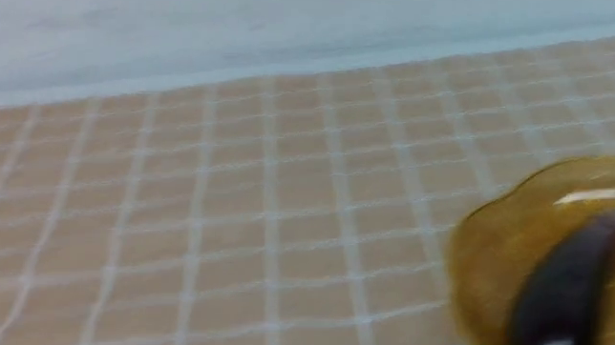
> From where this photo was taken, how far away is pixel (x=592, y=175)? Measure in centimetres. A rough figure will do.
49 cm
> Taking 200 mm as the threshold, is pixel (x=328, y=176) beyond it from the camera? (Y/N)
Y
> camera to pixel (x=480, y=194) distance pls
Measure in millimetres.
556 mm
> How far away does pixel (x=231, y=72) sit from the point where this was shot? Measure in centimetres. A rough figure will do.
77 cm
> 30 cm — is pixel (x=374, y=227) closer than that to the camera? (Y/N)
N
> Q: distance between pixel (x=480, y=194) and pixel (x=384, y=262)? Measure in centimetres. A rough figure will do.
9 cm
